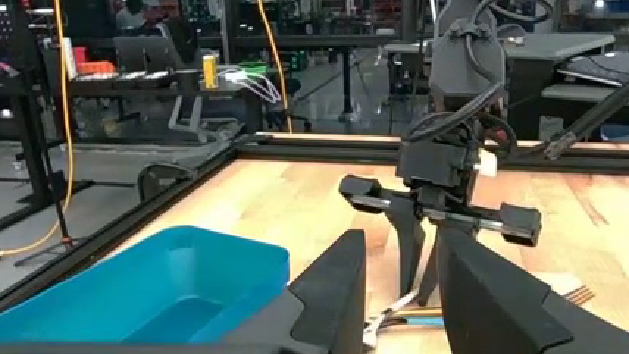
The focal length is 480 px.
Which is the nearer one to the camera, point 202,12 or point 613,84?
point 613,84

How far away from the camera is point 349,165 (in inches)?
30.01

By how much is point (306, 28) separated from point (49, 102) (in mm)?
1896

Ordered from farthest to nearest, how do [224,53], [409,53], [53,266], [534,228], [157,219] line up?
[224,53] > [409,53] > [157,219] > [53,266] > [534,228]

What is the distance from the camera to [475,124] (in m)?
0.39

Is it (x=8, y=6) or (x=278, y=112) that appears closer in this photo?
(x=8, y=6)

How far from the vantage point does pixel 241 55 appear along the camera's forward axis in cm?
358.5

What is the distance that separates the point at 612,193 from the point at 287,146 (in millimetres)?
512

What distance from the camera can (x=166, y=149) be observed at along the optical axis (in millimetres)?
3746

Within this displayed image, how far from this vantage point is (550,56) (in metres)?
1.00

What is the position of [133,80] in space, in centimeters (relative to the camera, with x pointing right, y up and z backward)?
(-80.1, 43.3, -217.7)

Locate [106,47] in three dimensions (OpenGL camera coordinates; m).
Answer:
(-1.156, 0.725, -2.741)

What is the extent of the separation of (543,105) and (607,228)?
1.899ft

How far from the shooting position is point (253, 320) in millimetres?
66

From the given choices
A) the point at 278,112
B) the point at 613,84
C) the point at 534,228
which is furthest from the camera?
the point at 278,112

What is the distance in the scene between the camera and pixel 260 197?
25.72 inches

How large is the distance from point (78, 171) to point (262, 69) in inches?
71.67

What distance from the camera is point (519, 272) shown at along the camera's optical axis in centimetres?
7.9

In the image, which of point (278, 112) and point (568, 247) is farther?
point (278, 112)

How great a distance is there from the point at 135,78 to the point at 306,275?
228.3 cm

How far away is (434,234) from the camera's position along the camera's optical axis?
20.39 inches

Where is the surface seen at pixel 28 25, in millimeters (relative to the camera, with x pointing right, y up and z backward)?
(-1219, 650, -2119)

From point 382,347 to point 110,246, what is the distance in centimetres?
32.8
